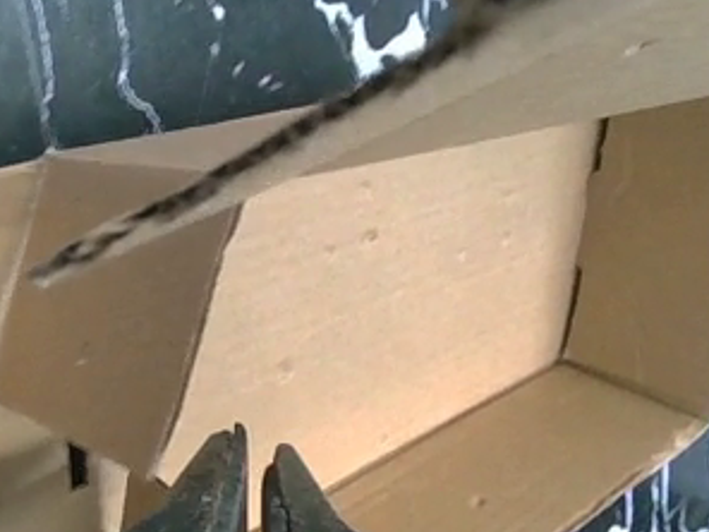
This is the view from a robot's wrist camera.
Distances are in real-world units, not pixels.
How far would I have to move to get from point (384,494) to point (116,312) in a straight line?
100 millimetres
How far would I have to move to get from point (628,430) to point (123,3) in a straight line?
166 millimetres
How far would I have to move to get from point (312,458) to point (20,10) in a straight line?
110 millimetres
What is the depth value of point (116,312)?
133 millimetres
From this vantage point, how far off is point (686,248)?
260 millimetres
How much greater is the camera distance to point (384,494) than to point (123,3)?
44 millimetres
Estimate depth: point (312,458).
206 millimetres
